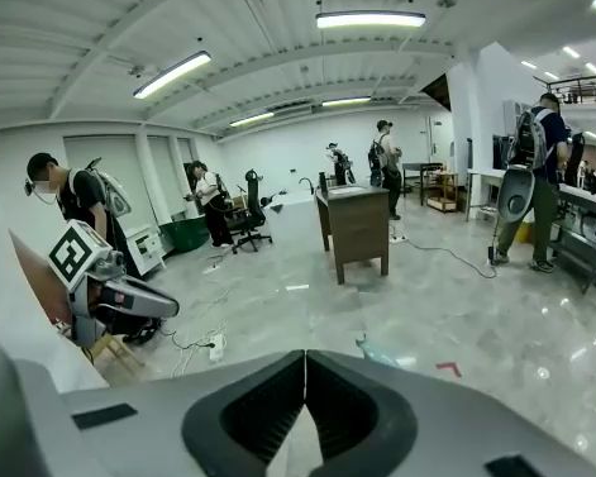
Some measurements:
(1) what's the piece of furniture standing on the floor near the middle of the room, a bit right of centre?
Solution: a brown wooden desk
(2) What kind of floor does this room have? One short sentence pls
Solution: It's a shiny, pale grey floor with a marbled look.
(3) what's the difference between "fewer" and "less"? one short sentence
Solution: "Fewer" is traditionally used for things you can count, and "less" for things you can't.
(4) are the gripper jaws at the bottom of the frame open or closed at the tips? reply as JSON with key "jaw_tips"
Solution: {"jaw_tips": "closed"}
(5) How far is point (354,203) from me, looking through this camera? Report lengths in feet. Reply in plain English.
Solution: From the lens, point (354,203) is about 4.4 feet away.
